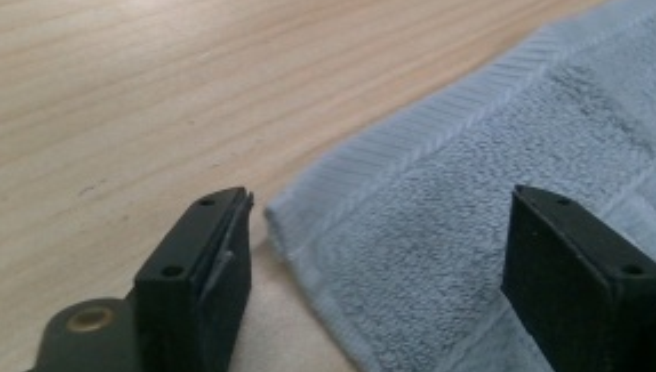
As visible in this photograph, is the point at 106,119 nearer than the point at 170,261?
No

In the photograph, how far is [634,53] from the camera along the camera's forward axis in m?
0.176

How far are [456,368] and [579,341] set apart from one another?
0.140 feet

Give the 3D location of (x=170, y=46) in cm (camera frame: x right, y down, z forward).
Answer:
(-4.5, -4.0, 14.2)

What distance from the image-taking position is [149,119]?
0.422ft

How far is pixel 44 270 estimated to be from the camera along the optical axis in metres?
0.106

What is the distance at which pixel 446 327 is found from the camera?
0.113 m

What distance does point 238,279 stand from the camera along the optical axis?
8.7 cm

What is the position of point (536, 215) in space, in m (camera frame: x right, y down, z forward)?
(0.036, 0.005, 0.086)

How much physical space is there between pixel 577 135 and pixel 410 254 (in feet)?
0.232

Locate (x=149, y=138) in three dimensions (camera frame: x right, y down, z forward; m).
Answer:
(-0.045, -0.012, 0.126)

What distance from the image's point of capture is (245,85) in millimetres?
140

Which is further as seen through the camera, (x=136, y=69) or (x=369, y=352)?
(x=136, y=69)

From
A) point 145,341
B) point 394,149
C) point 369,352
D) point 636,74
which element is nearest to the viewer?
point 145,341

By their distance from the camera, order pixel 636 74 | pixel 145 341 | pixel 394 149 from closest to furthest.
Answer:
pixel 145 341 → pixel 394 149 → pixel 636 74

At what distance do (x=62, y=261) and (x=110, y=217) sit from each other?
1.4 cm

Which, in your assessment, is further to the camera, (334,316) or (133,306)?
(334,316)

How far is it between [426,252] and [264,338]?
44 millimetres

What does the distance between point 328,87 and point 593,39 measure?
3.93 inches

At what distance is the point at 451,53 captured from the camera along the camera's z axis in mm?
161

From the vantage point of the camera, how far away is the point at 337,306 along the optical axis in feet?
0.368

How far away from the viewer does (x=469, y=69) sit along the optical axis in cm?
15.9

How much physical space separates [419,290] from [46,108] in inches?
4.05
